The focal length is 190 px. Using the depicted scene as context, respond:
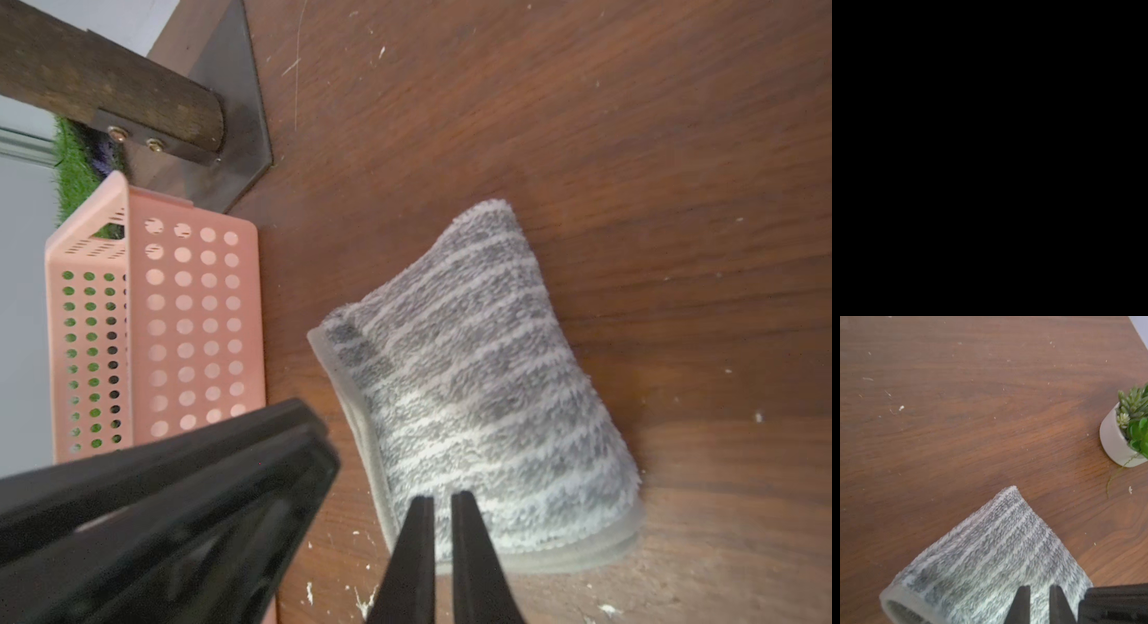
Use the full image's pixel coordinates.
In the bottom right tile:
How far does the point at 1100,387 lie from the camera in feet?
1.004

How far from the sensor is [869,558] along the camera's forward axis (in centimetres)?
17.1

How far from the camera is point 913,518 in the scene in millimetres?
185

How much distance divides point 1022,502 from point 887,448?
0.134 metres

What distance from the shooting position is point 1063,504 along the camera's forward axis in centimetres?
21.5

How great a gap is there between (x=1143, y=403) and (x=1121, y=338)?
264 millimetres

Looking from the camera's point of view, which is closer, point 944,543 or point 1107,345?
point 944,543

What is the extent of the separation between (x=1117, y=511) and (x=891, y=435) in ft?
0.892

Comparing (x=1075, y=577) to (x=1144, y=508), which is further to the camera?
(x=1144, y=508)

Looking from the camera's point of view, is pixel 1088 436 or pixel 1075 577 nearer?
pixel 1075 577

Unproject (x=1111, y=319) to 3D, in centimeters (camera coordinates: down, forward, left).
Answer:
(-31.3, 37.6, -25.8)

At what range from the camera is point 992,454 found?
0.730ft

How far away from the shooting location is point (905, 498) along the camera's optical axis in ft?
0.625

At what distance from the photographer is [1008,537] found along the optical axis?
163 mm

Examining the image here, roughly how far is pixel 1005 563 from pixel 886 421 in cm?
16.9

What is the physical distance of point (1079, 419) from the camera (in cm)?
26.7

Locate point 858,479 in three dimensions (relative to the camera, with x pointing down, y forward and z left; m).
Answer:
(0.008, 0.190, 0.110)

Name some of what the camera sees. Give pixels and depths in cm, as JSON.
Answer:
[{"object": "dishcloth", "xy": [989, 561], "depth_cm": 15.1}]
